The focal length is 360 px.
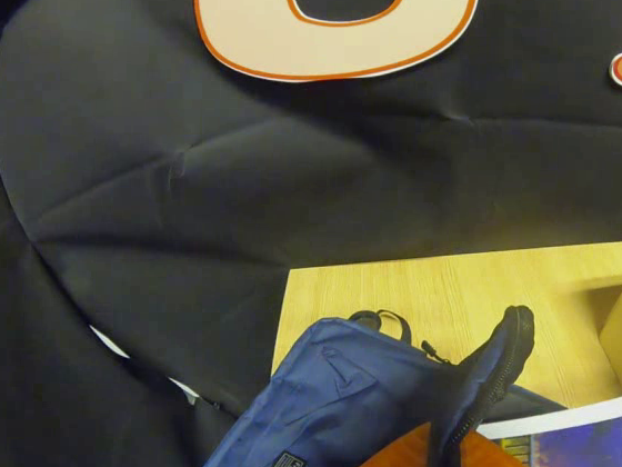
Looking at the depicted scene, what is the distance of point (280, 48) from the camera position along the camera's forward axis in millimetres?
329

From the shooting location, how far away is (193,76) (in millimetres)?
358

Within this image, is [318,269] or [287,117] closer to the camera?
[287,117]

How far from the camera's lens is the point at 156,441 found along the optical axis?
0.539m

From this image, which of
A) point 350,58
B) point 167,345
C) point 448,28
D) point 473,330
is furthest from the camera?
point 167,345

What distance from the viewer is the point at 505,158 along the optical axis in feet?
1.334

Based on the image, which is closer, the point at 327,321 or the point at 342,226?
the point at 327,321

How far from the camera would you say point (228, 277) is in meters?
0.638

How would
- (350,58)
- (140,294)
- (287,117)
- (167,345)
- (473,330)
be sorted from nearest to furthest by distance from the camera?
(350,58) → (287,117) → (473,330) → (140,294) → (167,345)

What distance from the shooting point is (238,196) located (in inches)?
19.51

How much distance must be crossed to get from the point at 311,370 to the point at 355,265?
30.9 cm

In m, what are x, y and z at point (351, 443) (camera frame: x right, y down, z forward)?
(0.026, 0.244, 0.311)

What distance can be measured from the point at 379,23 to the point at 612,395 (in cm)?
61.7

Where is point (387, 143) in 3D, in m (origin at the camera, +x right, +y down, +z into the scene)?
(0.087, -0.127, 0.421)

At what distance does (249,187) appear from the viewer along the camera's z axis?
0.484m

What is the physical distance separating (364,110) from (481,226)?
297 mm

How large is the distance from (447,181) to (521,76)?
0.646 ft

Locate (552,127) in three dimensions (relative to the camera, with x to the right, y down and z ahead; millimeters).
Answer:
(283, -165, 351)

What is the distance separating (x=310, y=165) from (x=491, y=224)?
306mm

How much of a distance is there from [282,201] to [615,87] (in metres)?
0.476

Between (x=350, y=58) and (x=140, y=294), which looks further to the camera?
(x=140, y=294)

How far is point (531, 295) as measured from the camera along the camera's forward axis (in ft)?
1.636

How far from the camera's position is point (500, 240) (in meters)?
0.550
